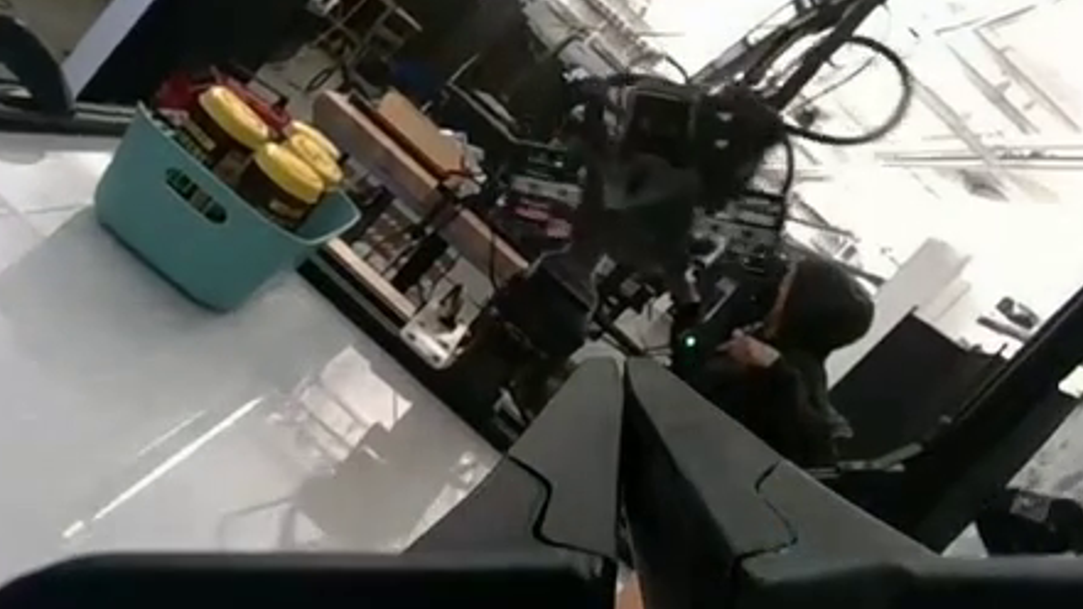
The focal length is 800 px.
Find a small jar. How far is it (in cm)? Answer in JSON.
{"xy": [278, 187], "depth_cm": 52.2}
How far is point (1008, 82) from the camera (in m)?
3.522
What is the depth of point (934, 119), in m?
3.979
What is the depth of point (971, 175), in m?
4.195
